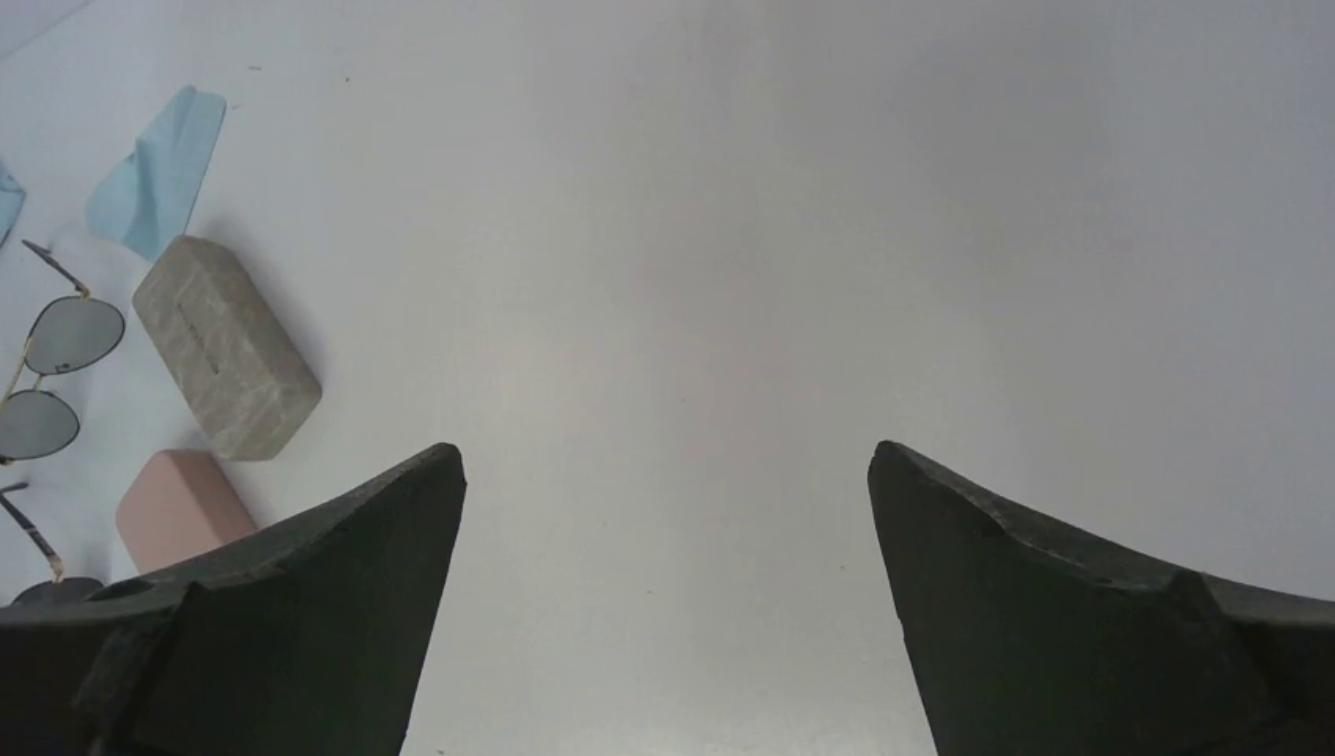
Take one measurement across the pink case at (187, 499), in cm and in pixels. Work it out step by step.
Actual span ~ 8.2 cm
Edges: (118, 527), (231, 482)
Span in the image = sqrt((231 - 118)**2 + (527 - 482)**2) = 122 px
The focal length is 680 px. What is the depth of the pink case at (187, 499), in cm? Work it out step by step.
Depth = focal length * actual span / span in the image = 680 * 8.2 / 122 = 45.7 cm
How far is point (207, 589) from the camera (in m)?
0.072
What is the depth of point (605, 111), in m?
0.377
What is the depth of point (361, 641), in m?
0.099
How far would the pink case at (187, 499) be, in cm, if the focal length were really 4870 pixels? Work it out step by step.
Depth = focal length * actual span / span in the image = 4870 * 8.2 / 122 = 327.3 cm
